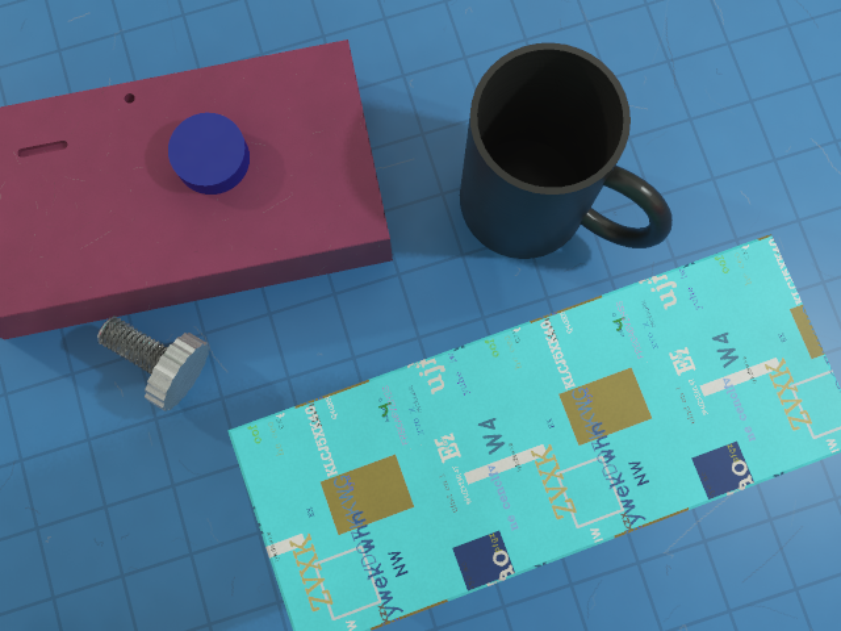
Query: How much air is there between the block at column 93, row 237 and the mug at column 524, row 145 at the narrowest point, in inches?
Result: 1.6
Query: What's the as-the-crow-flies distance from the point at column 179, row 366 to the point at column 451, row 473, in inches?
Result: 8.9
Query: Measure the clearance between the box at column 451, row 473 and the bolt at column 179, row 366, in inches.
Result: 2.8
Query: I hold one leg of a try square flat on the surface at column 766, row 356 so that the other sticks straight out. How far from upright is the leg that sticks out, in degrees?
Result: 0
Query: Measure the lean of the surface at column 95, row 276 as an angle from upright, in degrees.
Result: 90
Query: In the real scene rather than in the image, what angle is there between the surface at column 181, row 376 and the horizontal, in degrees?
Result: 89
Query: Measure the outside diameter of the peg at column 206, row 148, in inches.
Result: 1.4
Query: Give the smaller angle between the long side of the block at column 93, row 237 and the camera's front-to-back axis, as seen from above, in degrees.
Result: 78
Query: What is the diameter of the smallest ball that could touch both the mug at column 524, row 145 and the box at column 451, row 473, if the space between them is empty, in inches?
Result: 1.6
